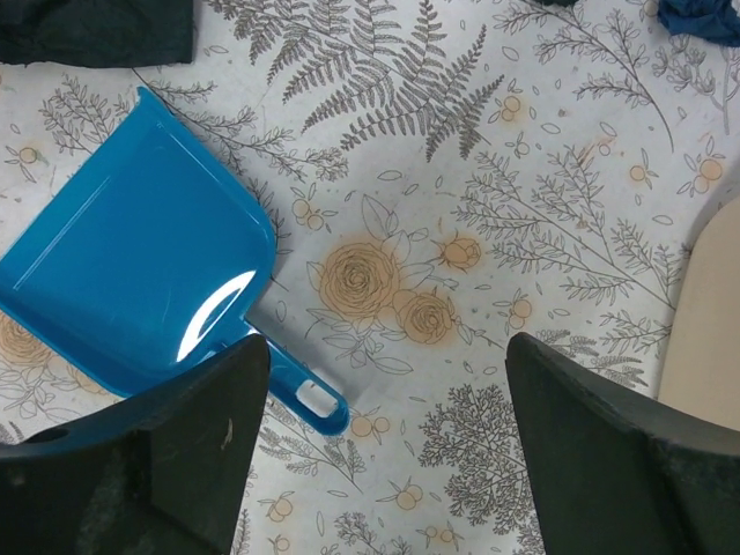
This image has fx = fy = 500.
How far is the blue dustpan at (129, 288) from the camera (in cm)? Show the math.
Actual size: about 11.9 cm
Edge pixels: (67, 359), (230, 175)
Size in the image = sqrt((230 - 67)^2 + (359 - 175)^2) = 246 px
Distance = focal length * actual size / size in the image = 500 * 11.9 / 246 = 24.2 cm
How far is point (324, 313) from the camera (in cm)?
26.4
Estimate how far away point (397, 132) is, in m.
0.264
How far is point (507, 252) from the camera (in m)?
0.269
